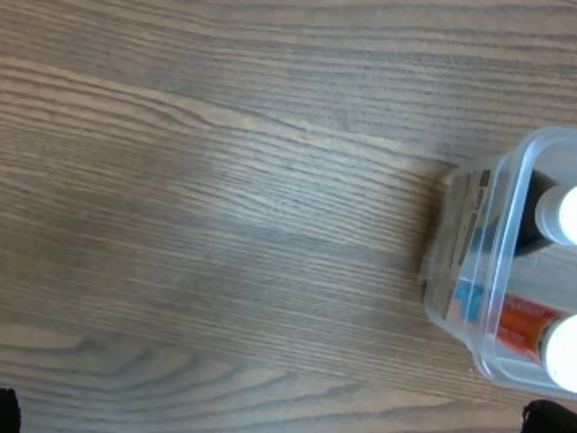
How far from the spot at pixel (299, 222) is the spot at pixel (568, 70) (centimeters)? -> 21.5
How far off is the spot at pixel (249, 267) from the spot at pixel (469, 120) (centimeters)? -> 17.8
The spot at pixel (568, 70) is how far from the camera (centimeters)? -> 37.1
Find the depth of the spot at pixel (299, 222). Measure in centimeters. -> 34.3
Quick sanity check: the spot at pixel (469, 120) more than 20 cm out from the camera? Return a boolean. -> True
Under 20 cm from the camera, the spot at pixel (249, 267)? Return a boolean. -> False
